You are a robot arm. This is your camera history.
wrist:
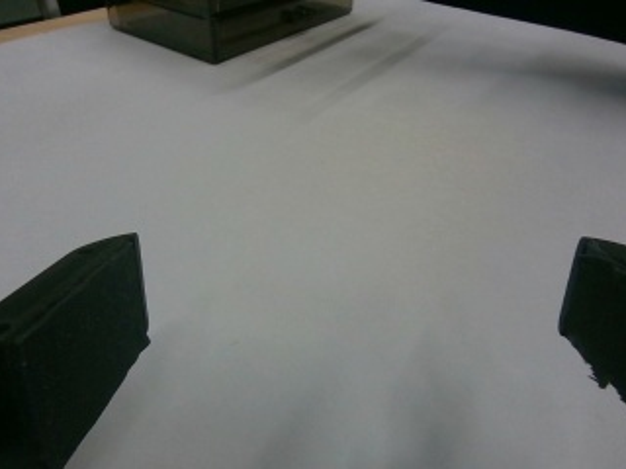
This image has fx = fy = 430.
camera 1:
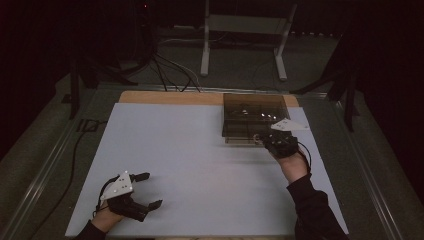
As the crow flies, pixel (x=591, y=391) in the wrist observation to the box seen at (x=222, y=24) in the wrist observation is 338 millimetres.
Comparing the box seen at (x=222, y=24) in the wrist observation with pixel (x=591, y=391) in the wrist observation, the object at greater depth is the box seen at (x=222, y=24) in the wrist observation.
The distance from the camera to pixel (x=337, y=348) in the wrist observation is 159 millimetres.
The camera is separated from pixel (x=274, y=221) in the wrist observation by 210 millimetres.
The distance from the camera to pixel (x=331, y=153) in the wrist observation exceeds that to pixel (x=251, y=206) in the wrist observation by 43 millimetres.
